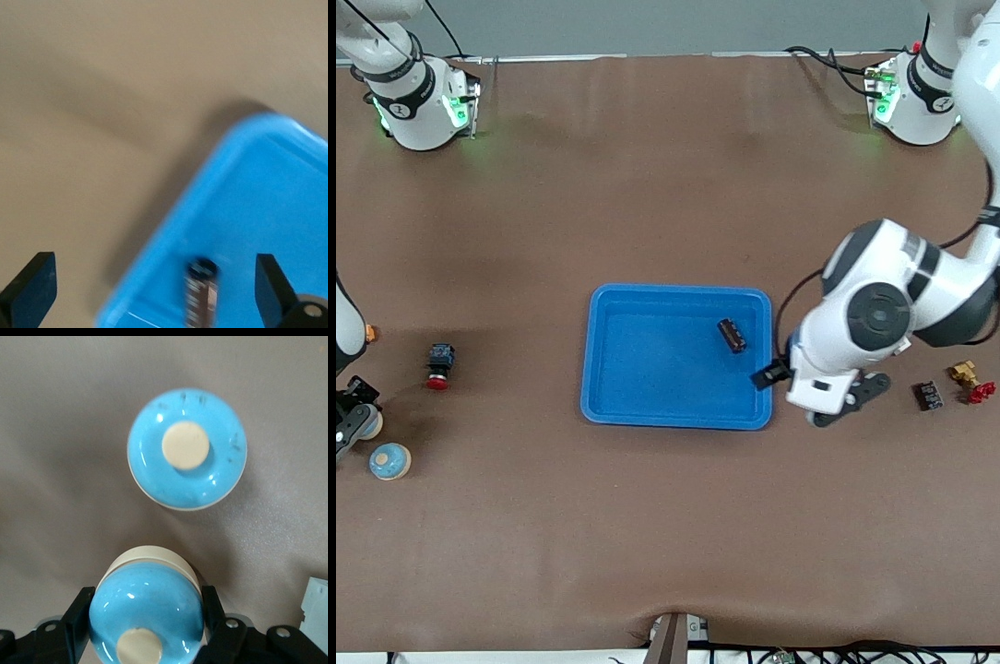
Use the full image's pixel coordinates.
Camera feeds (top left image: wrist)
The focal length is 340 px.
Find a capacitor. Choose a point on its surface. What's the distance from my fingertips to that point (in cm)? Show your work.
Where the fingertips would meet: at (155, 271), depth: about 16.4 cm
Capacitor: at (200, 295), depth: about 28.9 cm
Ahead = object depth - fingertip depth = 28.9 - 16.4 = 12.5 cm
Right of the fingertips: about 3.1 cm
Down from the fingertips: about 6.7 cm
Total distance = sqrt(ahead^2 + right^2 + down^2) = sqrt(12.5^2 + 3.1^2 + 6.7^2) = 14.5 cm
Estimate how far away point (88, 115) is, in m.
0.267
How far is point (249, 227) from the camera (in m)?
0.295
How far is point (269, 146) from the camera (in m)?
0.270
